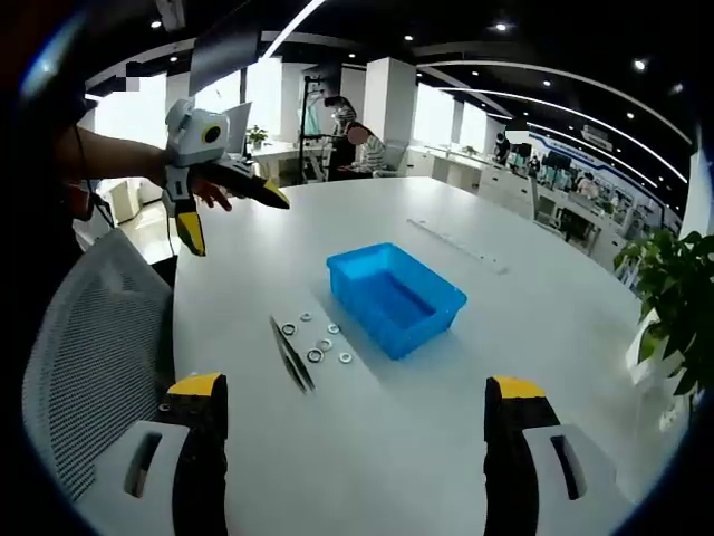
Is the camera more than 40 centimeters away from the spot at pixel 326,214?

Yep

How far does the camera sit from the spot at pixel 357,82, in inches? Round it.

134 inches

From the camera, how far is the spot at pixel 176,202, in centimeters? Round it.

17 centimeters

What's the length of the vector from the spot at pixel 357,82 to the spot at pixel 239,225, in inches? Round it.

179 inches

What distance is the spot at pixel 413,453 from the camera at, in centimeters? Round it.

17 centimeters

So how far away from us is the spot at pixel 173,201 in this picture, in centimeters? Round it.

17 centimeters

